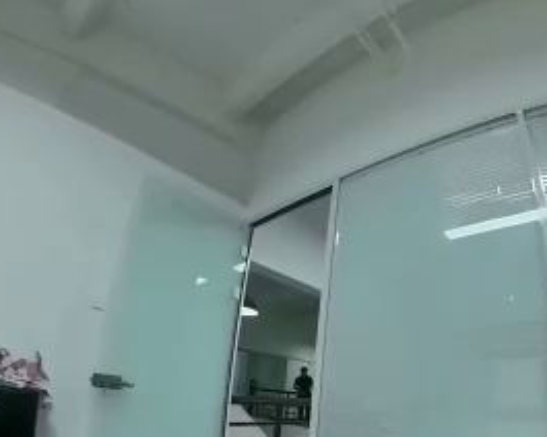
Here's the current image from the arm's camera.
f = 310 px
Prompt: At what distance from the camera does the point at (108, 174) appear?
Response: That's 2.09 metres.

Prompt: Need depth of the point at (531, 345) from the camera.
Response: Somewhere near 0.74 metres.

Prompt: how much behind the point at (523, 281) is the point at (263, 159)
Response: Depth difference is 2.10 metres.

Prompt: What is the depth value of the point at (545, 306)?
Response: Close to 0.76 metres.

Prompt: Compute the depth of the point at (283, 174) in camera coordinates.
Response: 2.55 metres from the camera.

